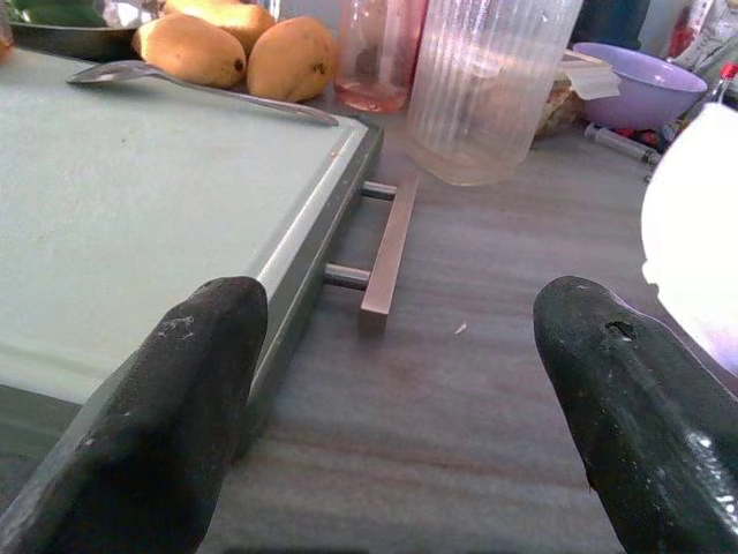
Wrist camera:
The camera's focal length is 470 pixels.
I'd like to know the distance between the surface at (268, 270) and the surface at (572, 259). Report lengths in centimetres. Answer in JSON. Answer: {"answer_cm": 17.0}
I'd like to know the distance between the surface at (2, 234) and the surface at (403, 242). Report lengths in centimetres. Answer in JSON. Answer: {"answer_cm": 15.6}
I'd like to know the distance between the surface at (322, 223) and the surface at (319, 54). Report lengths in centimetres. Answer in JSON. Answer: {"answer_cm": 24.7}
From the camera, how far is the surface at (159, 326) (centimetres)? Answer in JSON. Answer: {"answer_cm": 7.4}
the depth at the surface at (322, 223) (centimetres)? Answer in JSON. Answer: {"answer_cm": 20.9}
